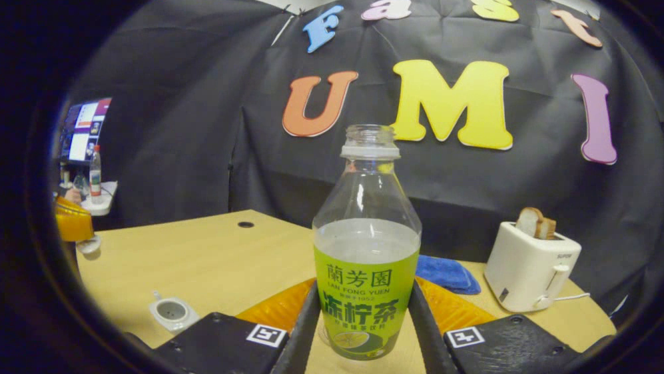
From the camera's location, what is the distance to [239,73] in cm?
91.3

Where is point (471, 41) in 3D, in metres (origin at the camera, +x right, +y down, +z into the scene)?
(0.421, -0.550, 0.421)

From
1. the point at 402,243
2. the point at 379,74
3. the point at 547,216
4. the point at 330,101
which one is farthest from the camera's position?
the point at 330,101

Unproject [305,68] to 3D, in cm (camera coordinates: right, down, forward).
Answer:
(-14.4, -59.8, 82.2)

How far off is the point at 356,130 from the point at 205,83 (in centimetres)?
113.5

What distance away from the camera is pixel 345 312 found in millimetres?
104

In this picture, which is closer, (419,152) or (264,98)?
(419,152)

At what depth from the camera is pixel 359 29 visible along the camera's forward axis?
674mm

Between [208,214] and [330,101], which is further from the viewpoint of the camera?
[208,214]

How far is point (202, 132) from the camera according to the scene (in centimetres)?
86.5

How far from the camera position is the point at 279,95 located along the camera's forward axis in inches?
34.29

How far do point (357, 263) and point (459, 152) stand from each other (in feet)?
1.726

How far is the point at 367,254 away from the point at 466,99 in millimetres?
593

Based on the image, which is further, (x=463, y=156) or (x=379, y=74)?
(x=379, y=74)

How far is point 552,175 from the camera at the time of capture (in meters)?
0.327

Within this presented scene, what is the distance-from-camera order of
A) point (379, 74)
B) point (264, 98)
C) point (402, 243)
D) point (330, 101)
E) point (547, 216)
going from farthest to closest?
point (264, 98), point (330, 101), point (379, 74), point (547, 216), point (402, 243)

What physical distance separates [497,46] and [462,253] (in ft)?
2.488

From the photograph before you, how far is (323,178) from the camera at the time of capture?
70.3cm

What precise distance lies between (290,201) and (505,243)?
2.288ft

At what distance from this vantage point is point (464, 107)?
465 mm

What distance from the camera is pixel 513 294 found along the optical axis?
0.731 feet

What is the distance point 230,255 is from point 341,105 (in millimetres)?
624

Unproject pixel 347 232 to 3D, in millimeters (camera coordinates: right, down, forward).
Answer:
(7, 25, 103)
